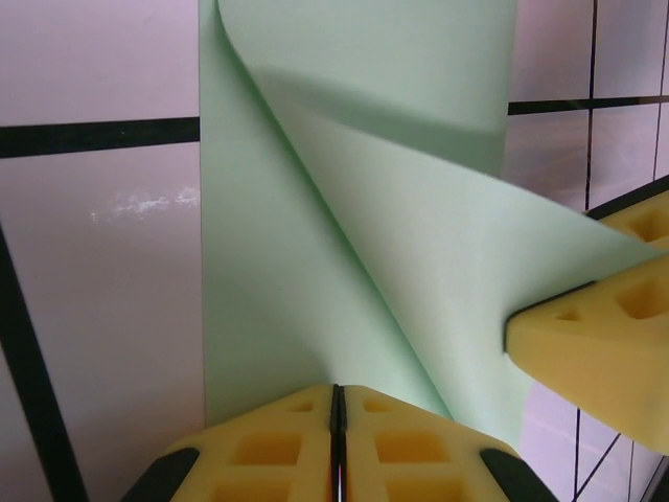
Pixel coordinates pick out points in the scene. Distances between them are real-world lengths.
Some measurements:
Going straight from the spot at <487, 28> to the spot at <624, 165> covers 136 millimeters.
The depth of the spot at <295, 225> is 83 millimeters.
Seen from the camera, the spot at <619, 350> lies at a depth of 84 millimeters.
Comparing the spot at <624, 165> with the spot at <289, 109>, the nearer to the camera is the spot at <289, 109>.
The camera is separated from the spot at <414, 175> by 81 millimeters.
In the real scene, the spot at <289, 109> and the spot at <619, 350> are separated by 82 millimeters, point to point.
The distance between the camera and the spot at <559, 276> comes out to 96 millimeters.
